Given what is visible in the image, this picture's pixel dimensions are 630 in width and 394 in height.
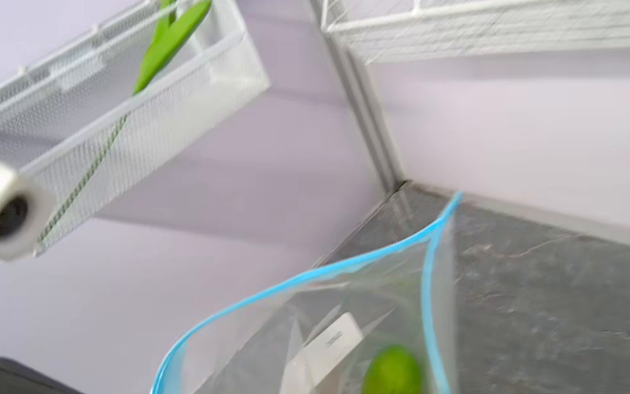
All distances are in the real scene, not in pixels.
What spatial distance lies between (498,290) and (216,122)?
35.5cm

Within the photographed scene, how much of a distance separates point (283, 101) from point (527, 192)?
1.191ft

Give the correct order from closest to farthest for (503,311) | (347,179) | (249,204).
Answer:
(503,311) → (249,204) → (347,179)

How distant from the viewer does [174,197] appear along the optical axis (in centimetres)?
59.6

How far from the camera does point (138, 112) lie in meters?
0.414

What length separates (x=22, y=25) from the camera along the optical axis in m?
0.491

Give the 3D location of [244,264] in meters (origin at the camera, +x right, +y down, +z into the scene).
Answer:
(-0.104, 0.098, 0.660)

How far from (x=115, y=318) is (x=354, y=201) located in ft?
1.323

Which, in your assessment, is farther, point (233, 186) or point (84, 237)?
point (233, 186)

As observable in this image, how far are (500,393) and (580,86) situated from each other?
0.989ft

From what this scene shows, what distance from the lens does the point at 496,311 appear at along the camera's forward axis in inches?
18.38

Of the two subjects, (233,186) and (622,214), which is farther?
(233,186)

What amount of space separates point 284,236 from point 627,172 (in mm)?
456

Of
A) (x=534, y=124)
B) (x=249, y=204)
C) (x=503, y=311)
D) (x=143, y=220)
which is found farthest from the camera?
(x=249, y=204)

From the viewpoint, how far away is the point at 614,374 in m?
0.360

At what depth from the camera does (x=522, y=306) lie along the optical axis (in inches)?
17.95

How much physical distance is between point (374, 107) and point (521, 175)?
26.1cm

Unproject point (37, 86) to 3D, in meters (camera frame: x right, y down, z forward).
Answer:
(-0.272, -0.098, 0.467)

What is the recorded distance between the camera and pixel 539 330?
42.6 centimetres

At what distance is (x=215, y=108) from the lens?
454 millimetres

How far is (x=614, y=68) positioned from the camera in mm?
416

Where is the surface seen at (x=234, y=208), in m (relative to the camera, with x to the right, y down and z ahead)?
(-0.114, 0.018, 0.644)

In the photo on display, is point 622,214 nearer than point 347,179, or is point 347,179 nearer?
point 622,214
